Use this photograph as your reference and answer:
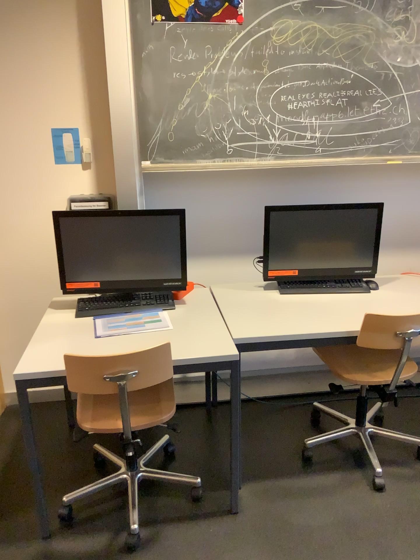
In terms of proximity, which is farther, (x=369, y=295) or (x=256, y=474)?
(x=369, y=295)

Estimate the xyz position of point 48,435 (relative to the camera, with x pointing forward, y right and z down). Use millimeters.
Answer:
(2408, -832, 835)

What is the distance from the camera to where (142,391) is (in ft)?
6.23

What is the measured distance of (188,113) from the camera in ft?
7.29

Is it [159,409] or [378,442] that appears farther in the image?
[378,442]

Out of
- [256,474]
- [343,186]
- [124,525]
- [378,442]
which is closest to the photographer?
[124,525]

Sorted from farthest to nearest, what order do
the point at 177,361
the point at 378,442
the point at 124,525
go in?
1. the point at 378,442
2. the point at 124,525
3. the point at 177,361

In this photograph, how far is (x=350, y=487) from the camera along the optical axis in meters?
2.03

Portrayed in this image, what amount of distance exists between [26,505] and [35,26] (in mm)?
2207

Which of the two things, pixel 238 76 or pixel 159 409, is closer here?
pixel 159 409

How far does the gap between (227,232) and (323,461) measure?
1.29 meters

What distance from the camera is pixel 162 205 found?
2.57 metres

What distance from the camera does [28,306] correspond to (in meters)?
2.62

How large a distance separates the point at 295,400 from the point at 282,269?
82 centimetres

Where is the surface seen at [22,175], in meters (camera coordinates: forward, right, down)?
(2.43, -0.98, -0.51)

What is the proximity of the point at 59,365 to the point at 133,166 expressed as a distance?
3.40ft

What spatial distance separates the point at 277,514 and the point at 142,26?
2188 mm

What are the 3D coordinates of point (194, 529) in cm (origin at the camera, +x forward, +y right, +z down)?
(185, -6, 102)

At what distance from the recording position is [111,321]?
202cm

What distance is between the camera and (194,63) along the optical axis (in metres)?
2.16

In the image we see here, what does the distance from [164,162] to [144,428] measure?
4.12 feet

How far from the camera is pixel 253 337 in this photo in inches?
74.6

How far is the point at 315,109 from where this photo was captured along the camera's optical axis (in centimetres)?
229
